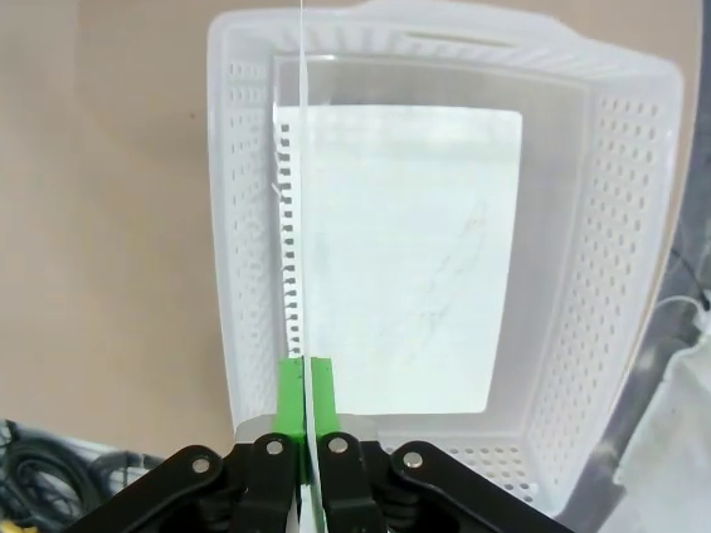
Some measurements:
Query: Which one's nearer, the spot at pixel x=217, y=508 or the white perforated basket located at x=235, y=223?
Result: spot at pixel x=217, y=508
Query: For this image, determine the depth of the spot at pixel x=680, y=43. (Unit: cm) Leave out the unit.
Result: 21.7
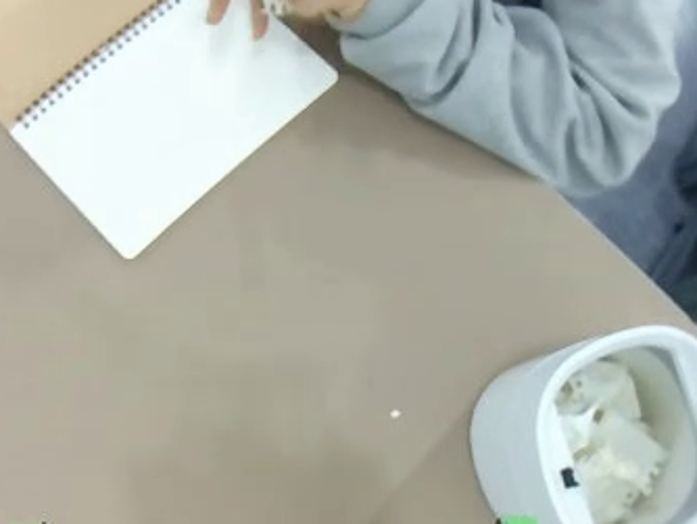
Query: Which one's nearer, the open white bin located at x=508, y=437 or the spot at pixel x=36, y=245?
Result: open white bin located at x=508, y=437
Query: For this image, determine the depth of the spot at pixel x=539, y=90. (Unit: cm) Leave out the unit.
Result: 52.2
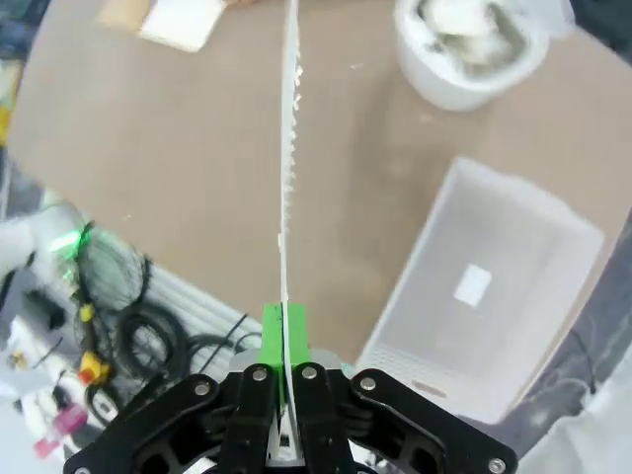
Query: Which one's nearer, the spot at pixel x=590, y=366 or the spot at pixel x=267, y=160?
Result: spot at pixel x=267, y=160
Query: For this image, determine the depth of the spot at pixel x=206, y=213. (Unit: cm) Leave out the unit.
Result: 51.2
